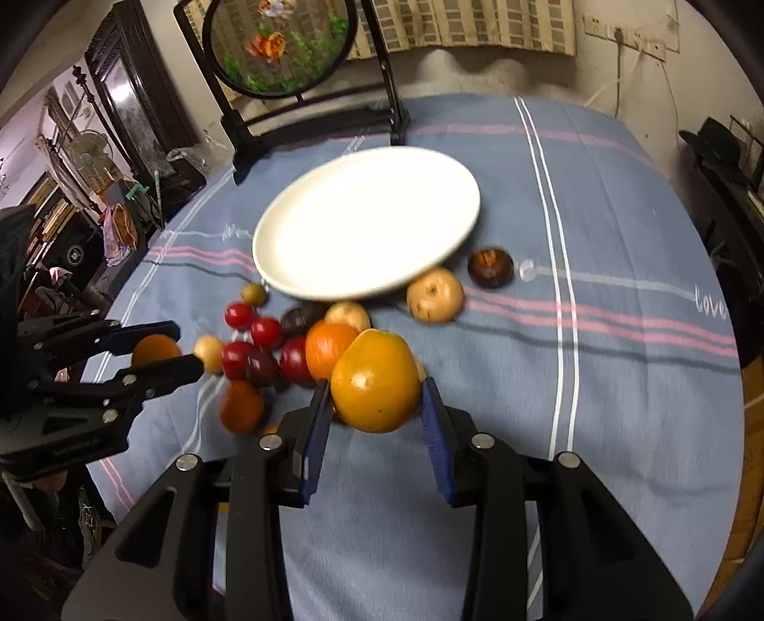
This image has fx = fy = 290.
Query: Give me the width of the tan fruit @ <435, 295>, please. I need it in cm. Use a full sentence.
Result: A gripper closing on the tan fruit @ <435, 295> needs an opening of about 4.6 centimetres.
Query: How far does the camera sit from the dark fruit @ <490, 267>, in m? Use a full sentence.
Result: The camera is separated from the dark fruit @ <490, 267> by 0.234 metres.
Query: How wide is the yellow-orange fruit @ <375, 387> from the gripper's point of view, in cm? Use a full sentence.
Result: The yellow-orange fruit @ <375, 387> has a width of 3.6 centimetres.
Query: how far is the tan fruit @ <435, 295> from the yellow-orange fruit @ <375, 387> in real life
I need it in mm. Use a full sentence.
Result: A straight line from the yellow-orange fruit @ <375, 387> to the tan fruit @ <435, 295> would be 134 millimetres long.
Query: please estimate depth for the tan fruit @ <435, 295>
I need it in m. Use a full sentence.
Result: The camera sees the tan fruit @ <435, 295> at a depth of 0.226 metres.
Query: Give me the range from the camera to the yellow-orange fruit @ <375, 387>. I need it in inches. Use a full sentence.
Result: Seen from the camera, the yellow-orange fruit @ <375, 387> lies at a depth of 4.2 inches.
